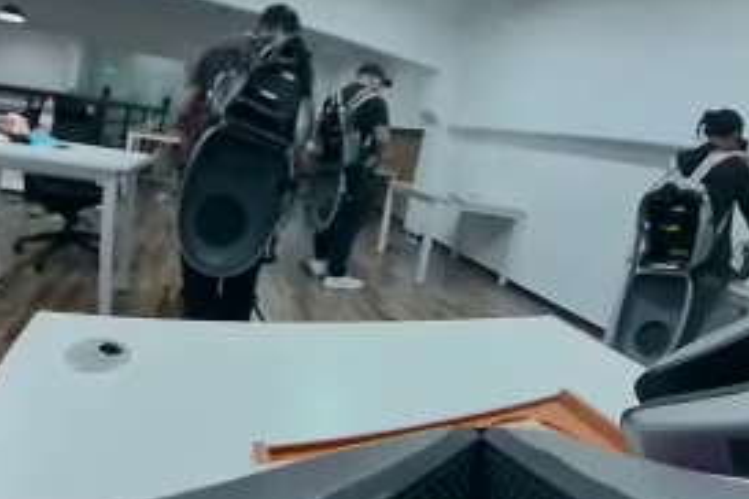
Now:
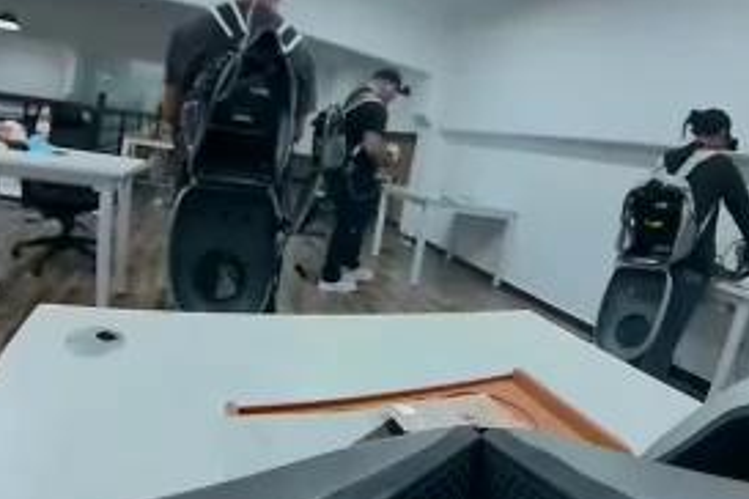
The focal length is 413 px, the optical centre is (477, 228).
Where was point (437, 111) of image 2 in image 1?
[444, 107]
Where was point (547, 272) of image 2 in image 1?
[554, 272]
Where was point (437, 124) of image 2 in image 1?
[444, 121]
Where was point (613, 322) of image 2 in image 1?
[632, 328]
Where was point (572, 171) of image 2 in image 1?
[581, 170]
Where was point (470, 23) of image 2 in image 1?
[479, 19]
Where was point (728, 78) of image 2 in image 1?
[741, 77]
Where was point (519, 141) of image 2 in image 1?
[528, 138]
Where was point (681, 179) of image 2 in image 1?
[697, 182]
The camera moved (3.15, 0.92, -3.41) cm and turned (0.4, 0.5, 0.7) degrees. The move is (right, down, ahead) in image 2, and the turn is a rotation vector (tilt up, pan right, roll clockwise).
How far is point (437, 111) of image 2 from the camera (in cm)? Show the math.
Match in image 1: (444, 107)
Lens distortion: small
Corrected for the turn = (444, 107) rotated by (-0.4, -0.5, -0.7) degrees = (439, 110)
Disparity in x = 439 − 437 = 2 px, too small to triangulate
Estimated depth ≈ 485.2 cm
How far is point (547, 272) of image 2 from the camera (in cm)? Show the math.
Match in image 1: (554, 272)
Lens distortion: small
Corrected for the turn = (554, 272) rotated by (-0.4, -0.5, -0.7) degrees = (551, 274)
Disparity in x = 551 − 547 = 4 px, too small to triangulate
Estimated depth ≈ 341.8 cm
